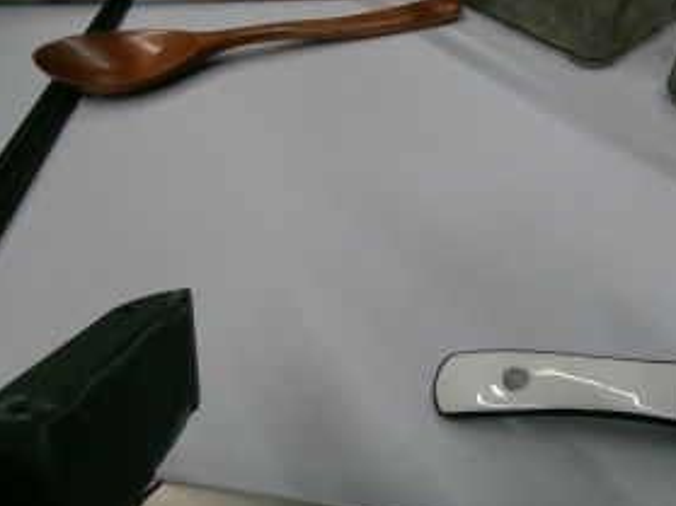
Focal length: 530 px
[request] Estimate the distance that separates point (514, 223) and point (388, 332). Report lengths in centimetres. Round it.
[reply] 5 centimetres.
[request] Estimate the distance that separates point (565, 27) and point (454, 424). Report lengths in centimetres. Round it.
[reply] 16 centimetres.
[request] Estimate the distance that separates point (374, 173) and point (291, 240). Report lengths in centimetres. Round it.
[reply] 4 centimetres.
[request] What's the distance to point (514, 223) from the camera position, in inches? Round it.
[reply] 6 inches.
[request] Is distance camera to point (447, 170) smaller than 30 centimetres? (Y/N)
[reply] Y.
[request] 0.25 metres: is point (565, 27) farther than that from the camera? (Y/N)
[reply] N.
